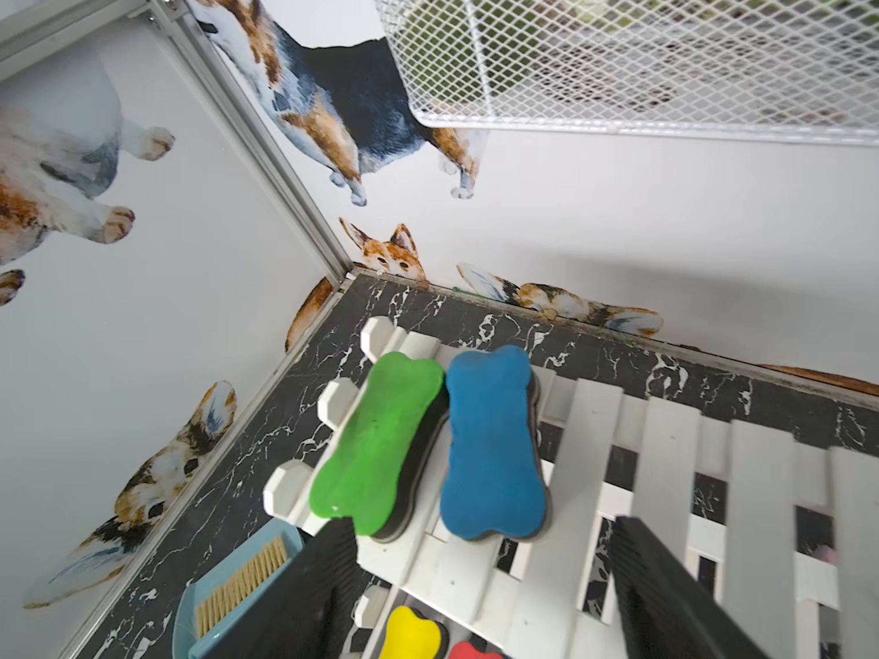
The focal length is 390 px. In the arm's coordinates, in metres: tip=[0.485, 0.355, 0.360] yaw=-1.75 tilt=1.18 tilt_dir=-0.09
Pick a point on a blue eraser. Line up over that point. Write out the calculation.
Blue eraser: at (495, 492)
Going straight down, the gripper lands at: (525, 583)
Offset right in the picture ≈ -0.006 m
Offset up in the picture ≈ 0.022 m
Picture right, in the arm's axes = (cos(yaw), sin(yaw)) = (cos(-1.75), sin(-1.75)) = (-0.178, -0.984)
Picture up, in the arm's axes = (-sin(yaw), cos(yaw)) = (0.984, -0.178)
Move = offset right × picture right + offset up × picture up = -0.006 × (-0.178, -0.984) + 0.022 × (0.984, -0.178) = (0.023, 0.002) m
Goal = tip + move = (0.485, 0.355) + (0.023, 0.002) = (0.508, 0.357) m
Distance to move = √(0.023² + 0.002²) = 0.023 m
Lined up before moving (within 0.02 m)? 0.023 ≥ 0.02, so no
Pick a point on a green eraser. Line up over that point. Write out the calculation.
Green eraser: at (367, 480)
Going straight down, the gripper lands at: (525, 583)
Offset right in the picture ≈ -0.057 m
Offset up in the picture ≈ 0.030 m
Picture right, in the arm's axes = (cos(yaw), sin(yaw)) = (cos(-1.75), sin(-1.75)) = (-0.178, -0.984)
Picture up, in the arm's axes = (-sin(yaw), cos(yaw)) = (0.984, -0.178)
Move = offset right × picture right + offset up × picture up = -0.057 × (-0.178, -0.984) + 0.030 × (0.984, -0.178) = (0.040, 0.051) m
Goal = tip + move = (0.485, 0.355) + (0.040, 0.051) = (0.525, 0.406) m
Distance to move = √(0.040² + 0.051²) = 0.065 m
Lined up before moving (within 0.02 m)? 0.065 ≥ 0.02, so no
